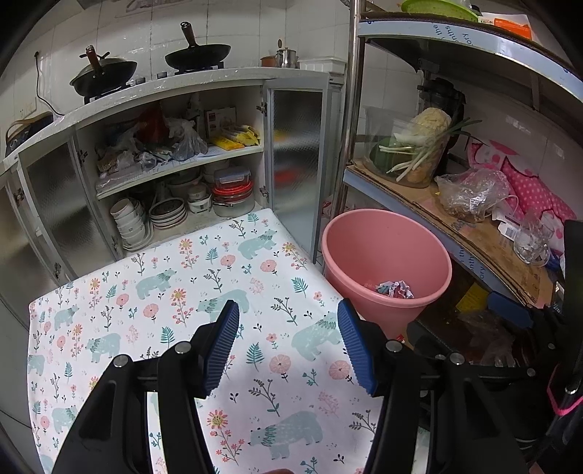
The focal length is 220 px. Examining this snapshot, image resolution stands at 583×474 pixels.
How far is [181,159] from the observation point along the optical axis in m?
0.833

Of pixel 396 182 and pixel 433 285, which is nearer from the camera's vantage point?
pixel 433 285

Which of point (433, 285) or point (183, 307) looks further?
point (433, 285)

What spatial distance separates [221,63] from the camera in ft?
2.419

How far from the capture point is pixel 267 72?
2.213 feet

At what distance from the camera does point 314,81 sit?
1.655 ft

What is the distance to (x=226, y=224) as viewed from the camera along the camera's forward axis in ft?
1.197

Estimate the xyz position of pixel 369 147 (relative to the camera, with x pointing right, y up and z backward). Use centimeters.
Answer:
(18.8, 23.9, -47.6)

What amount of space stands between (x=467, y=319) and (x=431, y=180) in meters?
0.398

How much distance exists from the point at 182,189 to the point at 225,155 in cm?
40.2

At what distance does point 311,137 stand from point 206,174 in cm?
77.5

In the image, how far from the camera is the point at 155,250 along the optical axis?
31.1 centimetres

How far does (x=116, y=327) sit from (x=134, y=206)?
2.933 ft

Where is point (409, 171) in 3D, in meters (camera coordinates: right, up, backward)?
(0.268, 0.170, -0.435)

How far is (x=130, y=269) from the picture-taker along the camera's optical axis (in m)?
0.285

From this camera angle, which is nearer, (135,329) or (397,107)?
(135,329)

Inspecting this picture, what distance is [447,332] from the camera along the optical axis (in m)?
0.579

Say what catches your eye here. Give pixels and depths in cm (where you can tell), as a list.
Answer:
- floral bear tablecloth (164,284): 27.8 cm
- open cabinet (175,171)
- counter (152,82): 48.9 cm
- pink bucket (386,255): 44.4 cm
